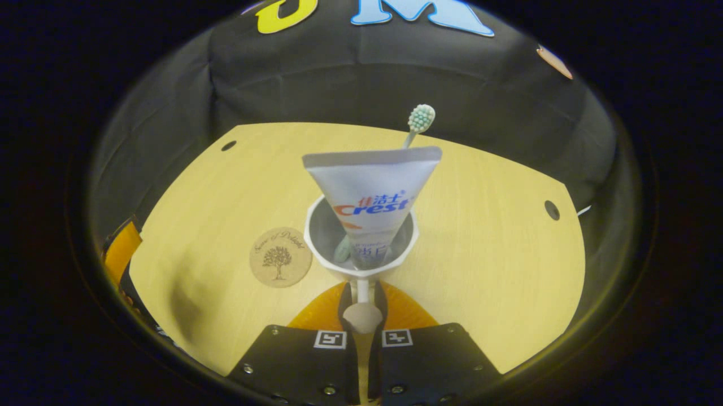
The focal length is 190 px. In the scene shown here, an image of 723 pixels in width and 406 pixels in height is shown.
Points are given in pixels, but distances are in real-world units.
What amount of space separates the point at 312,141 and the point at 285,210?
211 mm

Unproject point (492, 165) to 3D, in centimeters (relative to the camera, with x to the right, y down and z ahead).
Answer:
(29.0, -10.7, 31.8)

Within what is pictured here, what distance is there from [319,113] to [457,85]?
407 mm

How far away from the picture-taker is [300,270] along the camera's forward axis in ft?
0.650

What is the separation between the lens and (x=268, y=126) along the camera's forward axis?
17.96 inches

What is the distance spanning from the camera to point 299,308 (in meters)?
0.172

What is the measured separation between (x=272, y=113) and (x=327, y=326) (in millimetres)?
701

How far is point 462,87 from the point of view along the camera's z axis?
0.936 feet

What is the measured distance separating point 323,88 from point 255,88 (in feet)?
0.936

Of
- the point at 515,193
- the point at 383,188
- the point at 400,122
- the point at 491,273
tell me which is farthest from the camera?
the point at 400,122

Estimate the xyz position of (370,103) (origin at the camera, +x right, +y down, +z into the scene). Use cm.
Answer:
(2.3, -32.5, 42.1)

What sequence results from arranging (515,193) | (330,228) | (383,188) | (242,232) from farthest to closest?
1. (515,193)
2. (242,232)
3. (330,228)
4. (383,188)

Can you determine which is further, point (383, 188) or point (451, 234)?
point (451, 234)

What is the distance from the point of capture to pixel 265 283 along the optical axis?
0.613 ft

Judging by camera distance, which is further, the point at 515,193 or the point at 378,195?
the point at 515,193

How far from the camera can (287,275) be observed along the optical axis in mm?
194

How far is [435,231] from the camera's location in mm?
228

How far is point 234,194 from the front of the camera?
0.283 metres

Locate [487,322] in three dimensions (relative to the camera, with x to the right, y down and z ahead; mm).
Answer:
(157, 163, 140)

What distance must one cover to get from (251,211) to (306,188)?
10.5cm

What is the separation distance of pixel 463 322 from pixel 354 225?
0.201 meters

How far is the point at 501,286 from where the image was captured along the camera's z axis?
0.167 meters

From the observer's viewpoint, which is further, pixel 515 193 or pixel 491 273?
pixel 515 193
